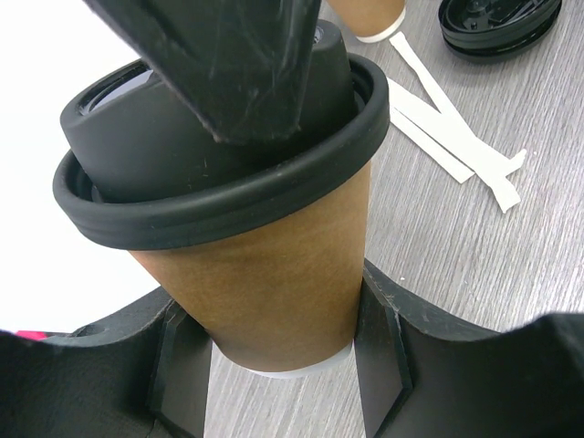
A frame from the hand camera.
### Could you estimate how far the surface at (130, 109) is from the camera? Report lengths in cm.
6.3 cm.

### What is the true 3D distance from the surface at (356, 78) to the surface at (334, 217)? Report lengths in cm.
4.2 cm.

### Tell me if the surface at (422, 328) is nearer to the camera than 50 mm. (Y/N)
N.

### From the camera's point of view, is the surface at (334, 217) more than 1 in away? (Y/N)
Y.

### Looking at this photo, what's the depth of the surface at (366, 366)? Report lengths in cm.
11.4 cm.

